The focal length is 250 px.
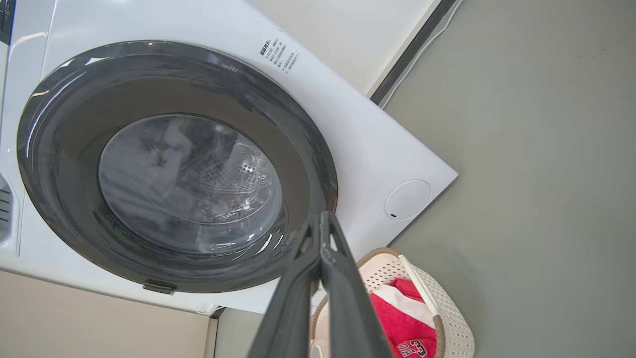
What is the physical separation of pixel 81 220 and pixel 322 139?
16.94 inches

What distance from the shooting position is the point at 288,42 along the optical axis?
1.070 ft

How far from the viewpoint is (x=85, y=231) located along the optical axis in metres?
0.408

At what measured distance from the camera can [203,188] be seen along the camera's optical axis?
1.453ft

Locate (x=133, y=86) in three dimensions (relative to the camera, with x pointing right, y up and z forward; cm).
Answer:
(-22.9, 11.2, 29.3)

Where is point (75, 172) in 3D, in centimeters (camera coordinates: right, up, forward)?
(-36.4, 0.8, 34.9)

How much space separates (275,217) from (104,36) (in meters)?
0.358

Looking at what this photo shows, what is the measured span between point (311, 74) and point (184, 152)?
238 mm

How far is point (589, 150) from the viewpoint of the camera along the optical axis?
1.228 ft

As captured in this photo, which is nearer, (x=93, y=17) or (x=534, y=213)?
(x=93, y=17)

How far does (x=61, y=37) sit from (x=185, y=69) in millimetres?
167

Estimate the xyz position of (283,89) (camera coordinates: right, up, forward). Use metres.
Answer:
(-0.050, 0.128, 0.352)

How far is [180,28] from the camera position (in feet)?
0.977

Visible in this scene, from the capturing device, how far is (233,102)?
0.317 m

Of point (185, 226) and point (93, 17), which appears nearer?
point (93, 17)

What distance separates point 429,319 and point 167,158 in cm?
53.5

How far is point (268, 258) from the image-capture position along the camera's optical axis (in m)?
0.509

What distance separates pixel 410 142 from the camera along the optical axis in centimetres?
44.0

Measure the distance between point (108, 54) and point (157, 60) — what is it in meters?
0.058

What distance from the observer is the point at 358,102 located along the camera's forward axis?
38.3cm

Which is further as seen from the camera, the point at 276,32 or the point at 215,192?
the point at 215,192
